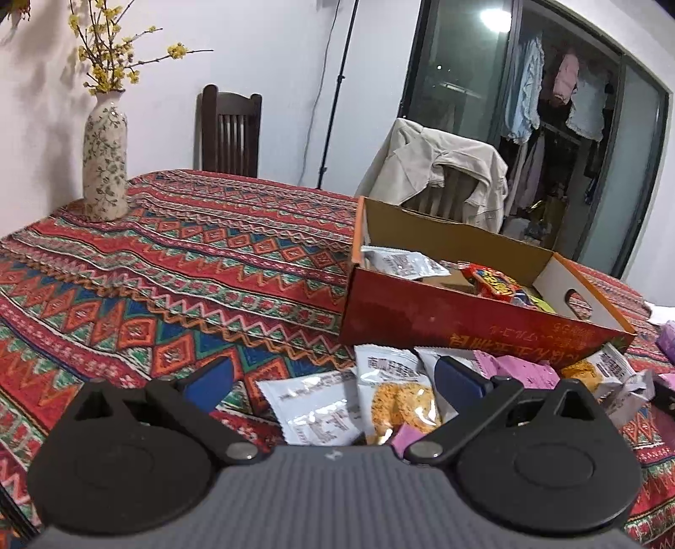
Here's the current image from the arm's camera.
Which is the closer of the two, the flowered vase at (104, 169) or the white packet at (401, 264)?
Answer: The white packet sits closer.
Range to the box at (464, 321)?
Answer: 22.6 cm, roughly.
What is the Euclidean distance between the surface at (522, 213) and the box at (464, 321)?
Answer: Around 383.6 cm, point to point.
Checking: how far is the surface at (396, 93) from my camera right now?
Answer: That's 164.1 cm.
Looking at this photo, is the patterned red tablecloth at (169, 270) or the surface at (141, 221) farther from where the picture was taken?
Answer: The surface at (141, 221) is further.
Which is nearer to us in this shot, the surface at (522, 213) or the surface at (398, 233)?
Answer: Pretty sure it's the surface at (398, 233).
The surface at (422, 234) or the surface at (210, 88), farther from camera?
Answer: The surface at (210, 88) sits farther back.
